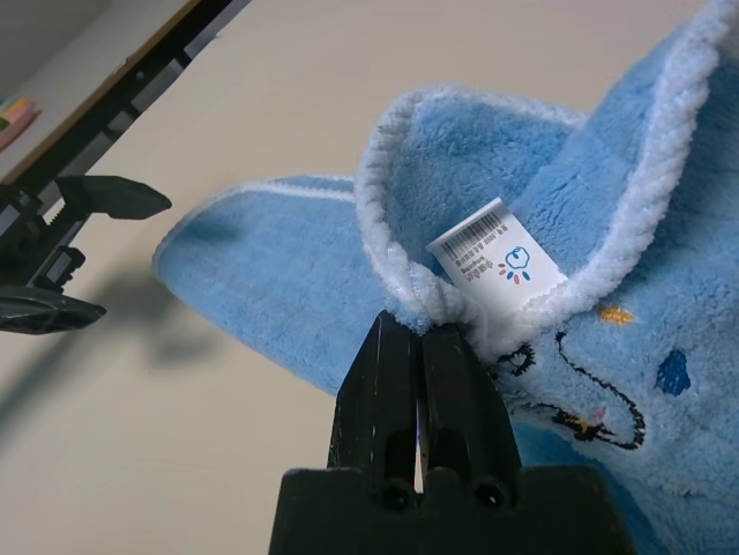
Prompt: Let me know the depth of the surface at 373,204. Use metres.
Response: 0.131

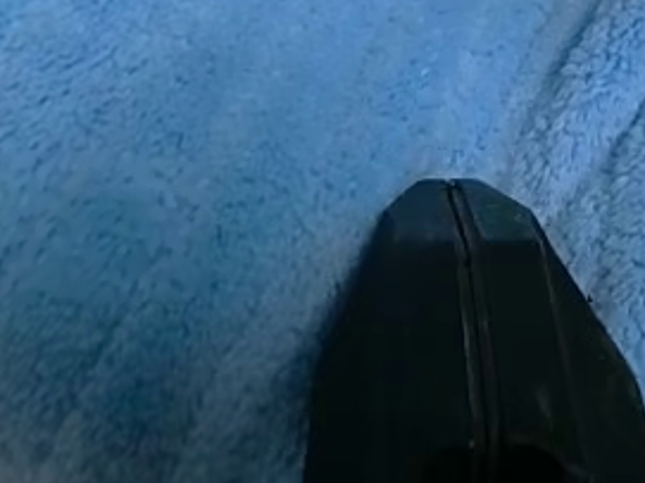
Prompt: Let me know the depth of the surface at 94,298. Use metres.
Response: 0.106

